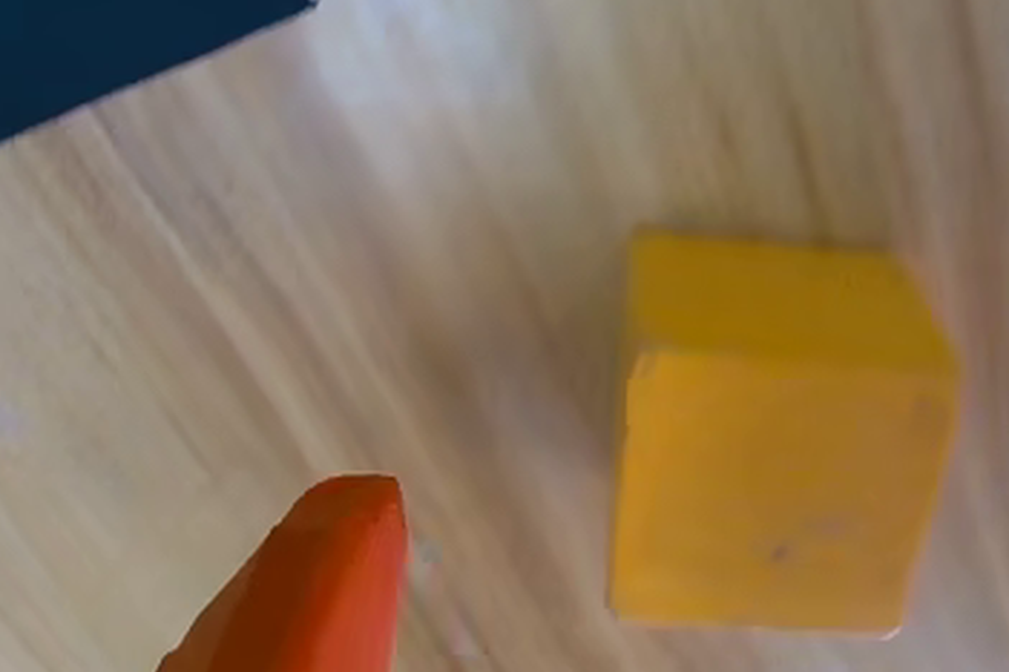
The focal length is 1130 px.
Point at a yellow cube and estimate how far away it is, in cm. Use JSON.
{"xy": [791, 369], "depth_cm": 13.1}
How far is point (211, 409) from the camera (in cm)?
17.5
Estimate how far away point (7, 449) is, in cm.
17.7
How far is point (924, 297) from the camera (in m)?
0.17
